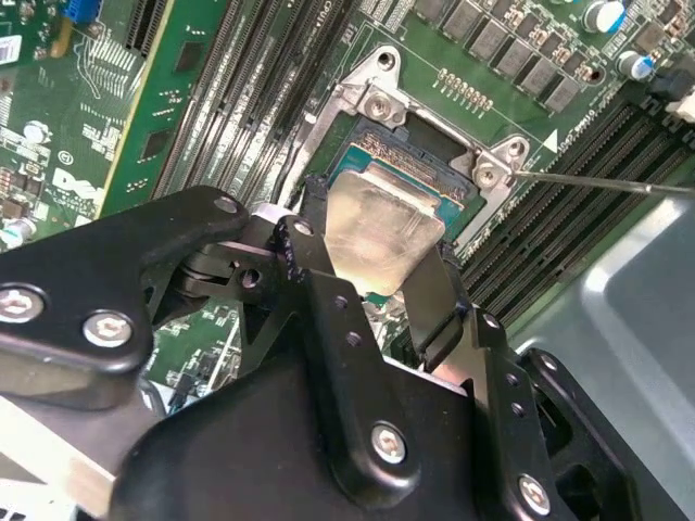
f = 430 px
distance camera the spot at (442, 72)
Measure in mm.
139
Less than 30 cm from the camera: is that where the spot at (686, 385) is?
Yep.
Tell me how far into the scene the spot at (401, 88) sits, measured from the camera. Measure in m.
0.142
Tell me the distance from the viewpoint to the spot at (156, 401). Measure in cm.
20.4
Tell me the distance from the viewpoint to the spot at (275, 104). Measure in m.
0.144
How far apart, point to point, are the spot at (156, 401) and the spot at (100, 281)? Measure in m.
0.161
